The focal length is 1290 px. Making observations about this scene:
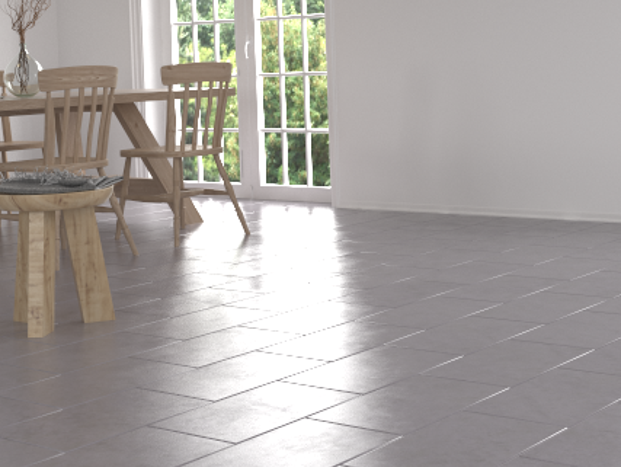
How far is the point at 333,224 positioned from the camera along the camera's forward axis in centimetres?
699

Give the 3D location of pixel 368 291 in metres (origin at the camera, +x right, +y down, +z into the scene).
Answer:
(0.22, 0.22, 4.97)

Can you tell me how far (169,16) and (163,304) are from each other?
4.23 meters

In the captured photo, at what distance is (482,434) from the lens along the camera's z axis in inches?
121

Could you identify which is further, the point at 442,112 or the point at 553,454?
the point at 442,112

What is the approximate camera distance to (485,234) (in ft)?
20.9

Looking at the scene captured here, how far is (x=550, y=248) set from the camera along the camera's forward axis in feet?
19.3

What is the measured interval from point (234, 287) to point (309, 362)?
4.48 ft

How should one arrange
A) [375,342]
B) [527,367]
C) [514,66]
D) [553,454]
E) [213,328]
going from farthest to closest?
[514,66], [213,328], [375,342], [527,367], [553,454]

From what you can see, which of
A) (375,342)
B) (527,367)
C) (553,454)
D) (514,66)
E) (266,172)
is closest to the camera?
(553,454)

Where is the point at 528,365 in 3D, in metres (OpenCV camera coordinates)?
(0.62, 0.38, 3.71)

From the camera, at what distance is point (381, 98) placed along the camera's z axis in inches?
294

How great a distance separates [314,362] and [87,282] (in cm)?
110

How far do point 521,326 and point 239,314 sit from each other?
3.34 ft

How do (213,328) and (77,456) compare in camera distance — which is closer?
(77,456)

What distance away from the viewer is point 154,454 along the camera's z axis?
9.99 ft

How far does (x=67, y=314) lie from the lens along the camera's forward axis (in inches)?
188

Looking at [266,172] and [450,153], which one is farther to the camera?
[266,172]

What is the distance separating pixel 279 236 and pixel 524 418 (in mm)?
3512

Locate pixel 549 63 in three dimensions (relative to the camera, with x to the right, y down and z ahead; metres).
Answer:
(1.27, -0.90, 6.75)

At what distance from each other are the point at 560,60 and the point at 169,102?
206cm

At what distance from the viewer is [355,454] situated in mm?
2975

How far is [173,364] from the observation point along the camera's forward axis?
12.9 ft
